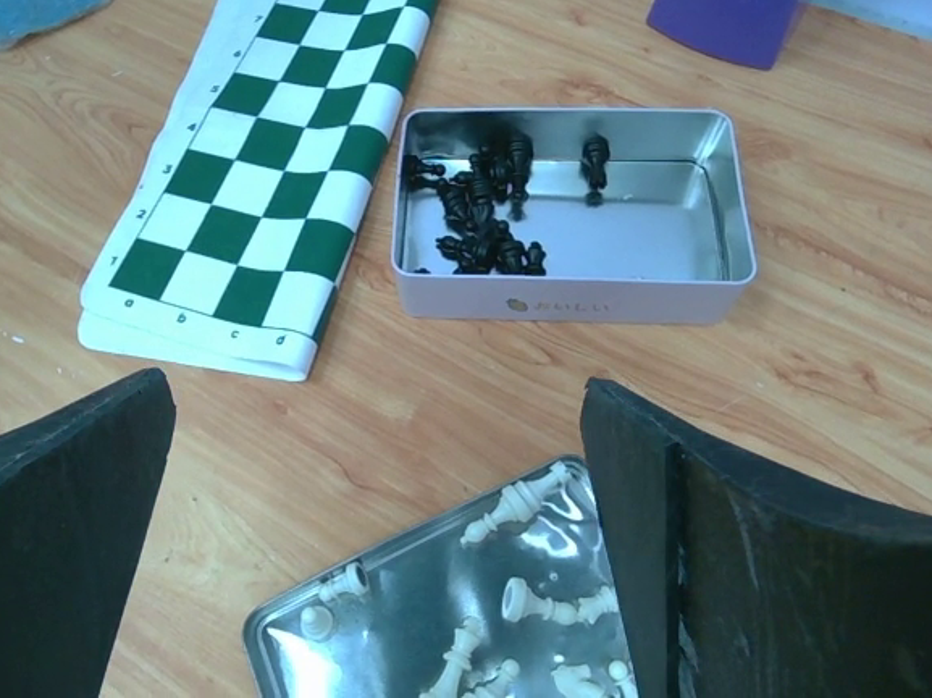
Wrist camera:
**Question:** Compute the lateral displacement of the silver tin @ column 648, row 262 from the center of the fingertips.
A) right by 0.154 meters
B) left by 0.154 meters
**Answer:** A)

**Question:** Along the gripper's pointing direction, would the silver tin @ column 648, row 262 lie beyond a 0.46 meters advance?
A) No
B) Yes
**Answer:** A)

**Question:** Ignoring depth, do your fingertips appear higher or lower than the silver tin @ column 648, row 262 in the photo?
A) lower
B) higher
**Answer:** A)

